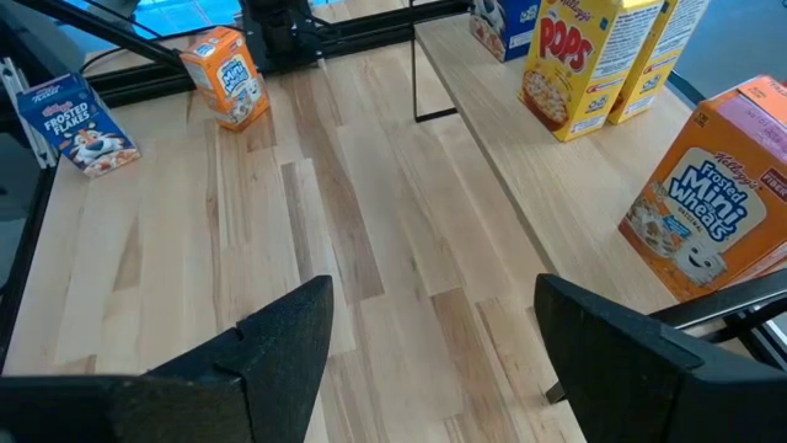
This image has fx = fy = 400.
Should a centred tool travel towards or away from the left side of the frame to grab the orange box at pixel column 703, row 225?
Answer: Away from.
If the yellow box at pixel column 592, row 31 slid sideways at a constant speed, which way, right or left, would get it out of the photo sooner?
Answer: Right.
